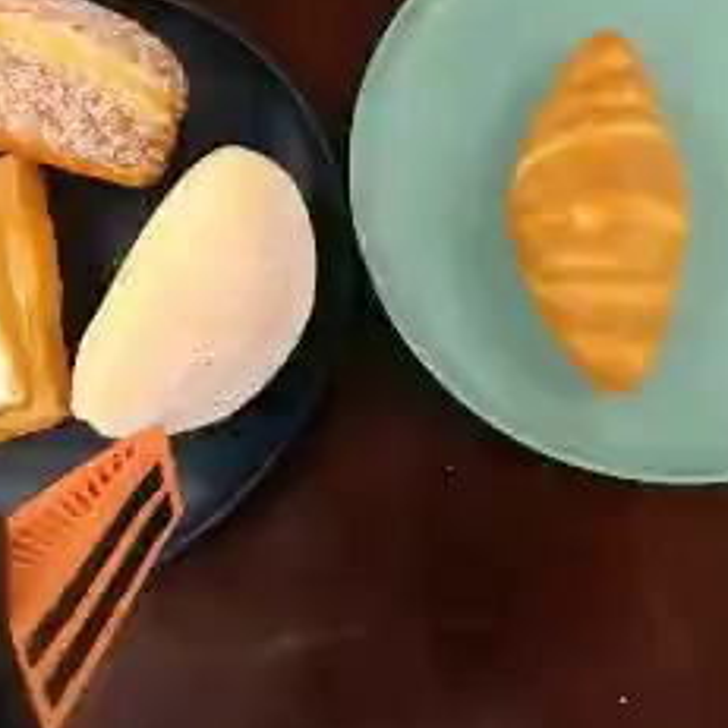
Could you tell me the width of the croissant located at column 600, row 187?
approximately 0.065 m

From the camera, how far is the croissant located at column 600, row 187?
approximately 0.272 m

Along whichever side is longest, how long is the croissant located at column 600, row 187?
approximately 0.143 m

